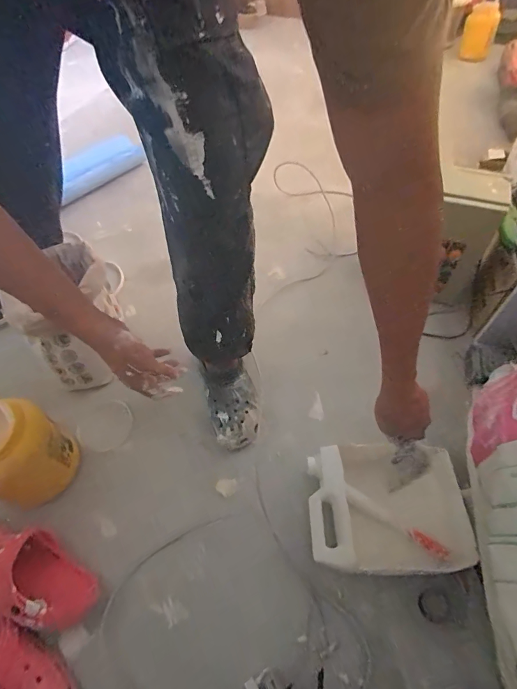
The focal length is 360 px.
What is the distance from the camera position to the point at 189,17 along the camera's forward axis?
34.9cm

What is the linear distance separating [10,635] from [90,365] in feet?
1.53

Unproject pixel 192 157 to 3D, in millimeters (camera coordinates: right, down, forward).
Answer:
(-73, -207, 403)

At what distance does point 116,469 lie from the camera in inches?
30.00

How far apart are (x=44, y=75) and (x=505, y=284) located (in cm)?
94.0

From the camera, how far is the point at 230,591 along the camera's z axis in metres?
0.63

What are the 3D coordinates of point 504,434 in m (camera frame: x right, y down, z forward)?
(0.322, 0.118, 0.478)

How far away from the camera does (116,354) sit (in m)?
0.49

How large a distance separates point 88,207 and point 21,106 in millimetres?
701

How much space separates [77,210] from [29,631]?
1.10 metres

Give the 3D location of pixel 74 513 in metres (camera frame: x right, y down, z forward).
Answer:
(-0.348, 0.321, 0.691)

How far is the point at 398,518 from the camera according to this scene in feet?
2.15

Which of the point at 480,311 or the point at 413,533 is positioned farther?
the point at 480,311

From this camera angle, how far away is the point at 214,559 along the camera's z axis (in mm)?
659

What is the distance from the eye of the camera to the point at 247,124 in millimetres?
416

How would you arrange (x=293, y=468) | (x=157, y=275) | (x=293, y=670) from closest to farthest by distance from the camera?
(x=293, y=670) < (x=293, y=468) < (x=157, y=275)

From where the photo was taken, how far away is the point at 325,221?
1137mm

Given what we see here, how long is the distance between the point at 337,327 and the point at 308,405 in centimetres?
24.3

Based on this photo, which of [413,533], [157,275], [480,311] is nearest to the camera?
[413,533]

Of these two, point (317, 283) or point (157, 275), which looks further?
point (157, 275)

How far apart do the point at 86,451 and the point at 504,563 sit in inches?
29.34

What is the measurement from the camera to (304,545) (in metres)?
0.66

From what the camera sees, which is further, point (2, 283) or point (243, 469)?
point (243, 469)
